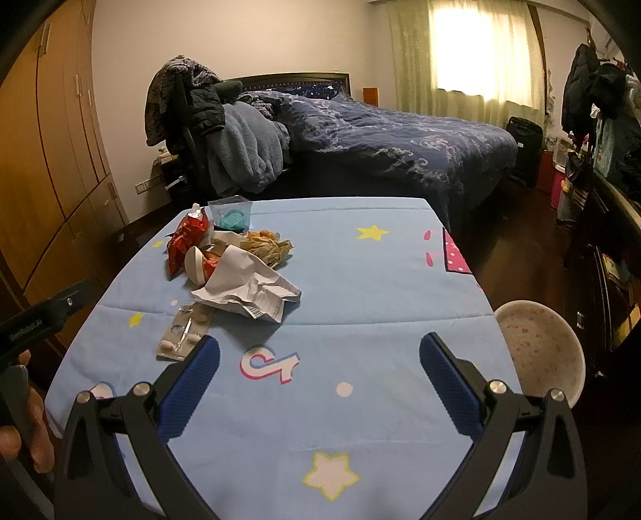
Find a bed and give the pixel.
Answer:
(400,144)

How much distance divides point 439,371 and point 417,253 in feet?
0.845

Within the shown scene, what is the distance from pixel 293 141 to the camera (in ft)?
2.938

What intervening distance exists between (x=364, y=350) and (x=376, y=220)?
252mm

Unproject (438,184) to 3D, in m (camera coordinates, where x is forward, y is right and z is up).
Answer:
(0.576, 0.309, 0.218)

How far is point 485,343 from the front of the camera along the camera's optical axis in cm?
19.6

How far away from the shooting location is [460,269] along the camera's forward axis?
0.937ft

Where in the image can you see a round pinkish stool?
(539, 347)

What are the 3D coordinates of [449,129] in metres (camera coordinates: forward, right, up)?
(0.782, 0.515, 0.549)

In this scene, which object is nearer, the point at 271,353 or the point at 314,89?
the point at 271,353

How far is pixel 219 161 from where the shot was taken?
74.3cm

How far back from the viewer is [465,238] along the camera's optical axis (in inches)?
47.12

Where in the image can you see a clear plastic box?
[231,214]

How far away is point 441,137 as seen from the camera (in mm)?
668

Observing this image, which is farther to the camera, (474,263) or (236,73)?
(236,73)

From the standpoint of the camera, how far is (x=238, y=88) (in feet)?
2.433

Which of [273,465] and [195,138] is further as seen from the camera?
[195,138]

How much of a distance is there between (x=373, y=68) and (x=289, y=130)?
2.966 metres

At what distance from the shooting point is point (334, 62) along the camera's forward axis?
7.372 ft

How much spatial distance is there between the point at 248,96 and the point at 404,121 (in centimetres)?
84.5
